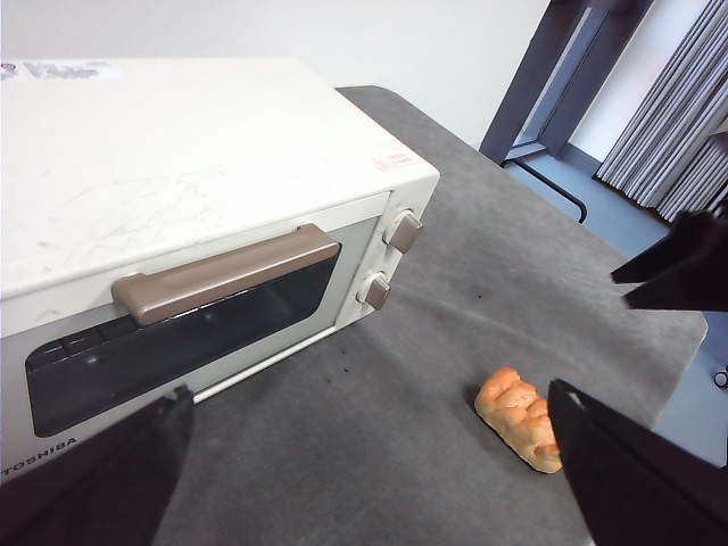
> Need to know how much deeper point [129, 336] is than point [610, 482]. Give it in cm.
19.9cm.
> Could you estimate how much farther point [369, 513] is from the camera than point [67, 371]? Give it in cm.
13.7cm.
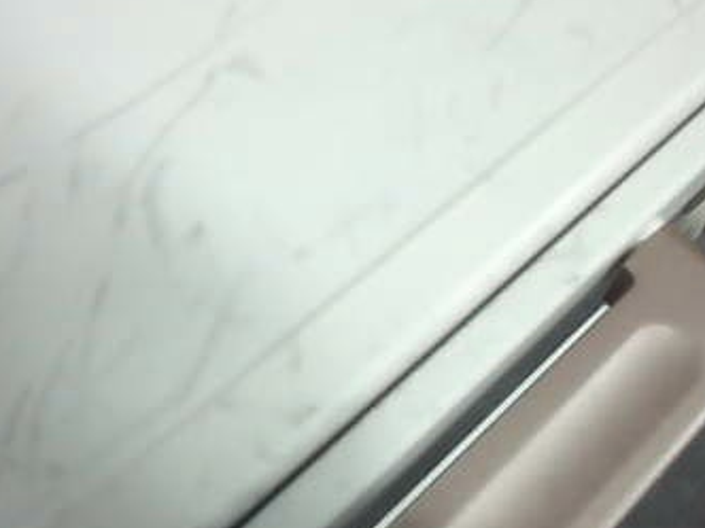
> Need to know how much deeper point [296, 9] is than point [126, 242]. Give it in cm.
2.3cm.
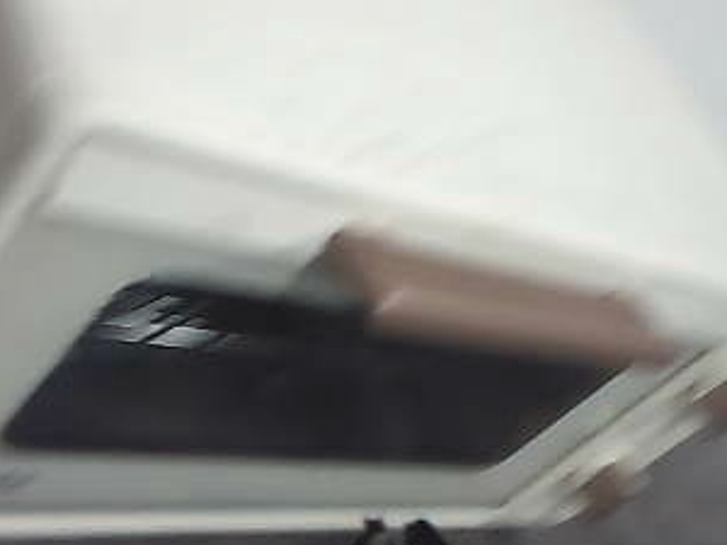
> Need to know how much deeper point [144, 485] is than point [439, 182]. Give it in cm.
7.5cm.
